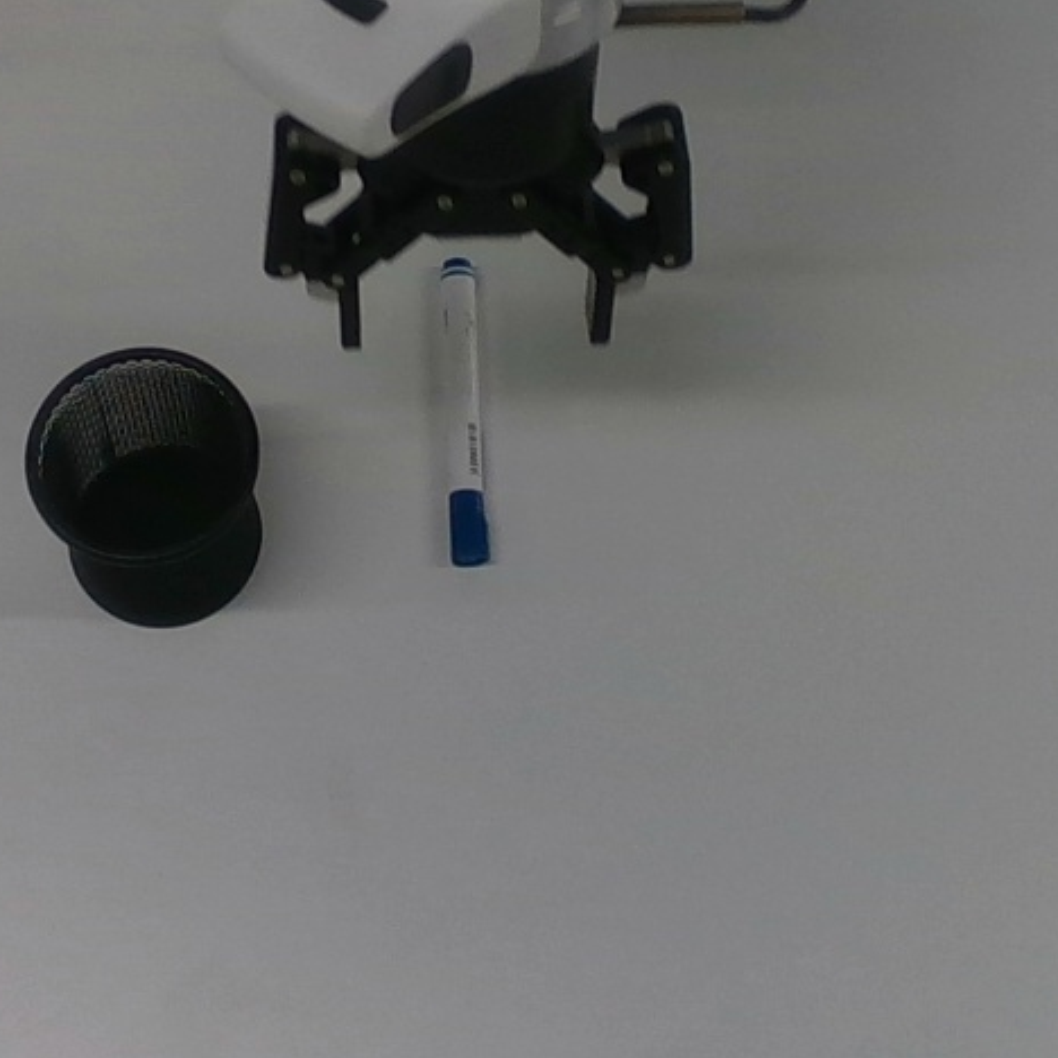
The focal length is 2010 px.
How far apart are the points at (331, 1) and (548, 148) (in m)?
0.098
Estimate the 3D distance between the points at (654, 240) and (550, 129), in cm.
9.0
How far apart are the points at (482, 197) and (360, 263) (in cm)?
5.4
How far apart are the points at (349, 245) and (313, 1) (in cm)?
14.5
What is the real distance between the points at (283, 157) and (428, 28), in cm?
12.4
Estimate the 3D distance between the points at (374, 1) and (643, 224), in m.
0.184
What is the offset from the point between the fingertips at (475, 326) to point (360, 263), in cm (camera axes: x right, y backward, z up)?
-4.2, 4.8, 2.3
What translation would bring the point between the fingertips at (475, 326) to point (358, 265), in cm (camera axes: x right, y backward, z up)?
-4.3, 4.8, 2.2
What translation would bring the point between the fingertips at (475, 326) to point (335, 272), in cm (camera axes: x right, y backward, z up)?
-5.1, 4.6, 1.9
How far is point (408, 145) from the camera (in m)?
0.647
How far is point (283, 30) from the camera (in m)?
0.579
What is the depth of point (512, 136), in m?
0.632
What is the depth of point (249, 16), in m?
0.584
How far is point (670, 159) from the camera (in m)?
0.677
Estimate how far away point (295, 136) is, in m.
0.683
